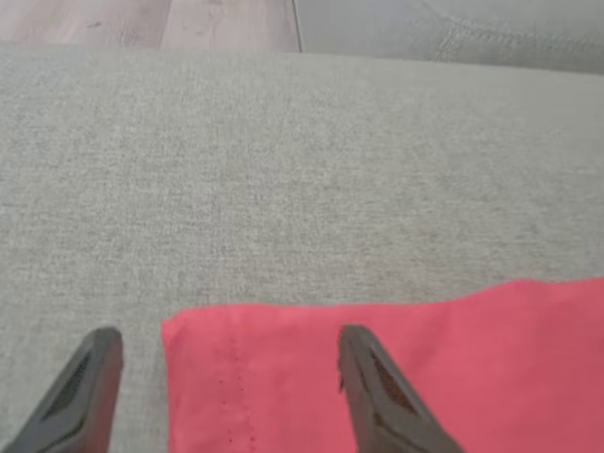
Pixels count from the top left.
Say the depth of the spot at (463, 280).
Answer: Approx. 173 mm.
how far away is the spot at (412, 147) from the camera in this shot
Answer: Approx. 231 mm.
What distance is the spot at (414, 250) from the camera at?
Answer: Approx. 180 mm.
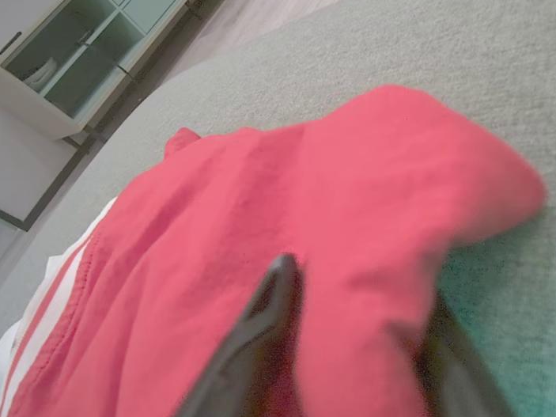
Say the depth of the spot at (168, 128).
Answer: Approx. 331 mm.
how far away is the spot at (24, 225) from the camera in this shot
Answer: Approx. 1954 mm.
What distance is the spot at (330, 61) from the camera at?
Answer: Approx. 215 mm.
